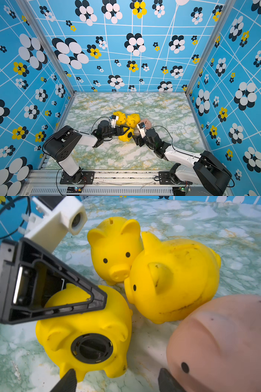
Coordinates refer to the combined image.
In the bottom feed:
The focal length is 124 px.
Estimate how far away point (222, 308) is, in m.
0.104
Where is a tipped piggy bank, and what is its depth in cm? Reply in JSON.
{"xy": [83, 328], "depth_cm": 11.7}
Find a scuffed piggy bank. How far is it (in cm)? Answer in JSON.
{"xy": [176, 278], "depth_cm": 13.5}
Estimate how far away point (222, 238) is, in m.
0.280
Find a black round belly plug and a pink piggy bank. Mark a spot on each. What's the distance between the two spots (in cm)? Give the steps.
Black round belly plug: pixel (91, 351), depth ~ 13.1 cm
Pink piggy bank: pixel (226, 350), depth ~ 8.1 cm
Gap across the image ~ 9.8 cm
Depth gap = 13.1 - 8.1 = 5.0 cm
Distance = sqrt(gap across the image**2 + depth gap**2) = sqrt(9.8**2 + 5.0**2) = 11.0 cm
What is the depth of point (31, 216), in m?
0.148
